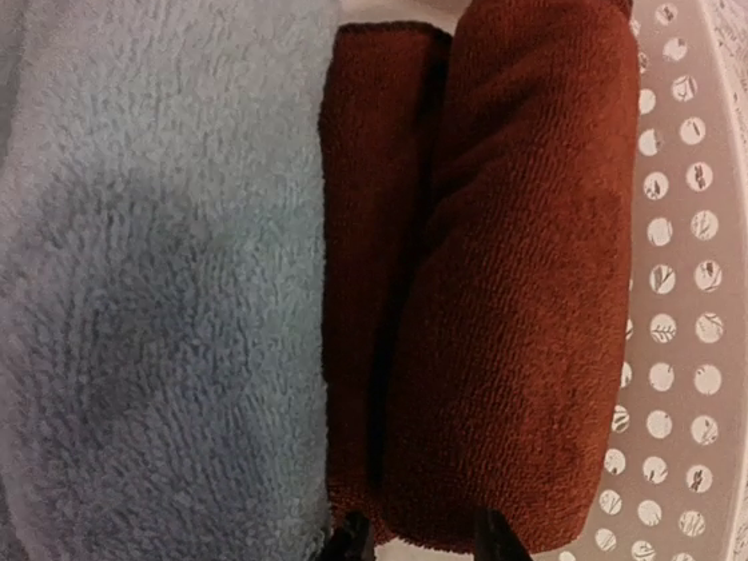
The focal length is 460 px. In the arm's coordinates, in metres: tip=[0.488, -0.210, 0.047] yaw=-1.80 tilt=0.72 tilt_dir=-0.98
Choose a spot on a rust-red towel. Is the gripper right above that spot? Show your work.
Rust-red towel: pixel (381, 108)
Spot straight below the gripper: (413, 521)
Offset right in the image ≈ -0.002 m
Offset up in the image ≈ 0.104 m
Image right, in the arm's axes = (cos(yaw), sin(yaw)) = (cos(-1.80), sin(-1.80)) = (-0.227, -0.974)
Image up, in the arm's axes = (-sin(yaw), cos(yaw)) = (0.974, -0.227)
Move = offset right × image right + offset up × image up = -0.002 × (-0.227, -0.974) + 0.104 × (0.974, -0.227) = (0.102, -0.022) m
New position = tip + move = (0.488, -0.210) + (0.102, -0.022) = (0.590, -0.232) m
Length of the move = √(0.102² + (-0.022)²) = 0.104 m
Lined up (within 0.02 m)? 0.104 ≥ 0.02, so no
